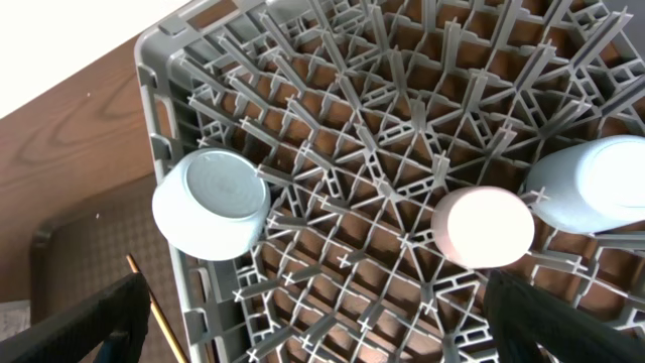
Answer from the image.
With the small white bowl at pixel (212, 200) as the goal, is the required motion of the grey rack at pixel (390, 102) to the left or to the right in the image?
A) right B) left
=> B
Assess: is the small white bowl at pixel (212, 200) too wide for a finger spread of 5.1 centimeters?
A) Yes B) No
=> A
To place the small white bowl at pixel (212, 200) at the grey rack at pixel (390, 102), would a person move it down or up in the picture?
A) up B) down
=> A
